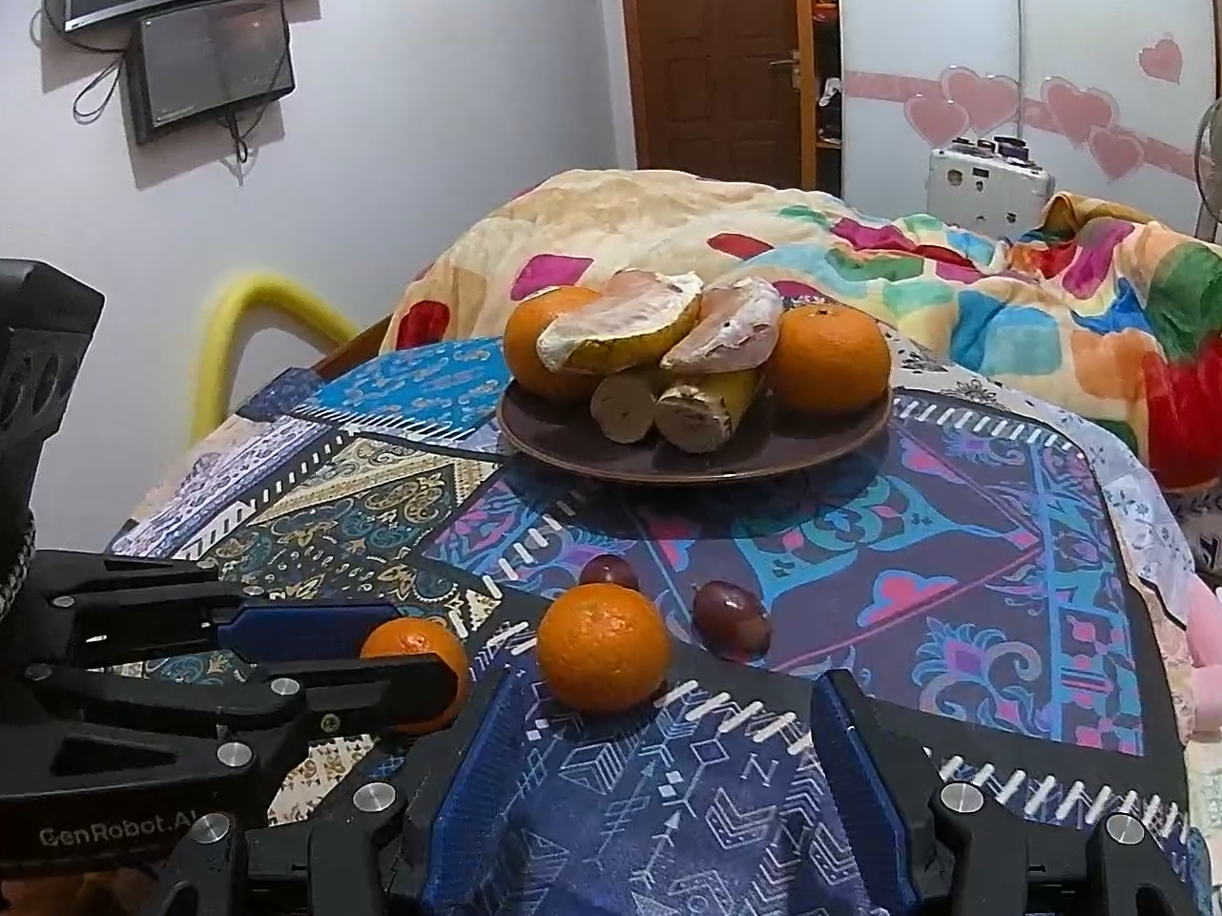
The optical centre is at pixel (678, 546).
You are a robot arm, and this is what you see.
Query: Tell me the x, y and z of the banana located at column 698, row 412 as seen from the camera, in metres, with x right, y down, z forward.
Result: (0.014, -0.051, 0.233)
